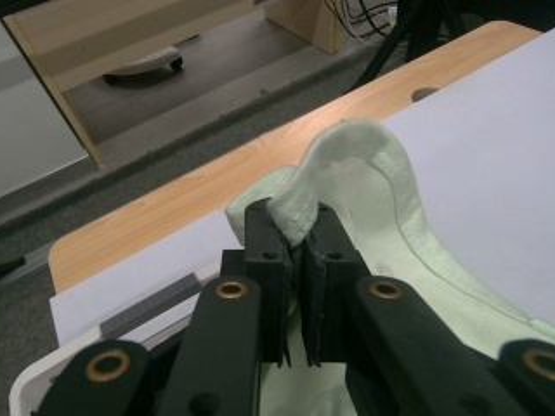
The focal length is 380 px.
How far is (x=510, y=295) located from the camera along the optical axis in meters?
0.336

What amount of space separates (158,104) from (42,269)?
84.7 cm

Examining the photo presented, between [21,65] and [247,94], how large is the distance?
84.2 cm

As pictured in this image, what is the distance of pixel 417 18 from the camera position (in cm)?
119.4

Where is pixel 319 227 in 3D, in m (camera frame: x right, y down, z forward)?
(0.010, 0.005, 0.094)

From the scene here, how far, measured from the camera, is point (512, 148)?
0.443 meters

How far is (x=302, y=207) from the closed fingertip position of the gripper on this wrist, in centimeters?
2.2

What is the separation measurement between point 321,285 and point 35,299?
1247 millimetres

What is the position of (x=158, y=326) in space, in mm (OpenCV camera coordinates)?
(-105, 105, 325)

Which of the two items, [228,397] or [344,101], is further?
[344,101]

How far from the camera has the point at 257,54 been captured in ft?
5.935

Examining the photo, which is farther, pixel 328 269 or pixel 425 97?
pixel 425 97

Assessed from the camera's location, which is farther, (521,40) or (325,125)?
(521,40)

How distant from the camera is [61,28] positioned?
1.079 metres

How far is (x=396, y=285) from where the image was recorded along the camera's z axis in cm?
7.4

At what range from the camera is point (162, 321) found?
0.328 m

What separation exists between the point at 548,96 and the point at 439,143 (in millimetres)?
162

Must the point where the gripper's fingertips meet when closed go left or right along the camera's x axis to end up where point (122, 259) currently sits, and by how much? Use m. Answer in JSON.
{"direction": "left", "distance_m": 0.178}

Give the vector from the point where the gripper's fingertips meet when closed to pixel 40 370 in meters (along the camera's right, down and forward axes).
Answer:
(-0.161, 0.103, 0.128)

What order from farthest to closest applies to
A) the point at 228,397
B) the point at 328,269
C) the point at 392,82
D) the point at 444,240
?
the point at 392,82, the point at 444,240, the point at 328,269, the point at 228,397

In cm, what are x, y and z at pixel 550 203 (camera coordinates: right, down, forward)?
(26.9, -0.4, 39.2)

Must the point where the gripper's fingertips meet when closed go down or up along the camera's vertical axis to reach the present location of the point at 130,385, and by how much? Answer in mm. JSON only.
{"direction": "down", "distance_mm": 17}

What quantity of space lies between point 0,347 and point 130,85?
1.244 metres

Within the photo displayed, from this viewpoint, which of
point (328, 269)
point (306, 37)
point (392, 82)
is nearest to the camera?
point (328, 269)

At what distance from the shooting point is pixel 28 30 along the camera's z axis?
3.379 feet

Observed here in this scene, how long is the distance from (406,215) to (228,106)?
1536mm

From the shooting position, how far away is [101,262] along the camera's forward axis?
1.366 ft
